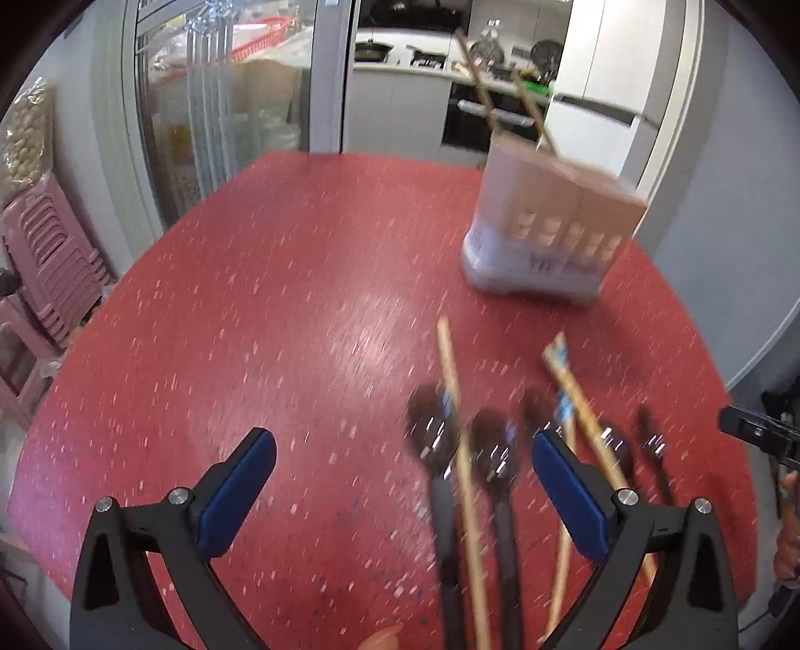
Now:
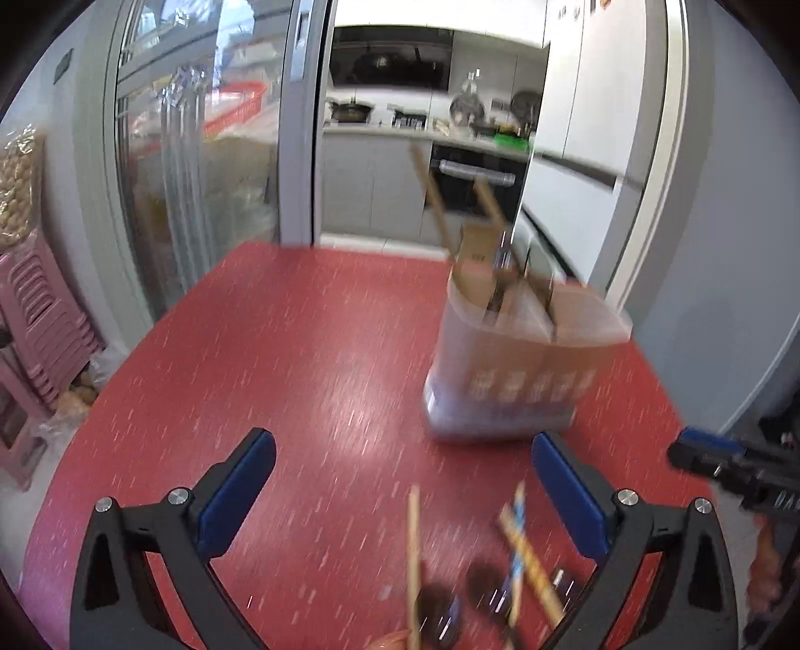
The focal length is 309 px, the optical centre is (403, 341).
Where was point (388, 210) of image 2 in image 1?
[405, 145]
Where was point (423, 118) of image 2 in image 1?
[442, 59]
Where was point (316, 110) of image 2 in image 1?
[349, 34]
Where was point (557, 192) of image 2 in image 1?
[576, 130]
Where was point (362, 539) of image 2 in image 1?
[410, 367]
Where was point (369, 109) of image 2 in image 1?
[387, 48]
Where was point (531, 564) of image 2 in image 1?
[580, 405]
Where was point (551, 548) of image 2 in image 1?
[595, 401]
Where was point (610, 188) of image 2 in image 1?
[628, 125]
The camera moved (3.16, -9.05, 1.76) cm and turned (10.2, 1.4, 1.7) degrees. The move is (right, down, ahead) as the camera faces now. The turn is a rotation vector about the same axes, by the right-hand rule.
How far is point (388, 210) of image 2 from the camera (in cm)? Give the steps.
Match in image 1: (405, 145)
Lens distortion: too large to triangulate
Depth by eye ~ 189.0 cm
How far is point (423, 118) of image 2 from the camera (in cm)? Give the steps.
Match in image 1: (442, 59)
Lens distortion: too large to triangulate
Depth by eye ~ 166.6 cm
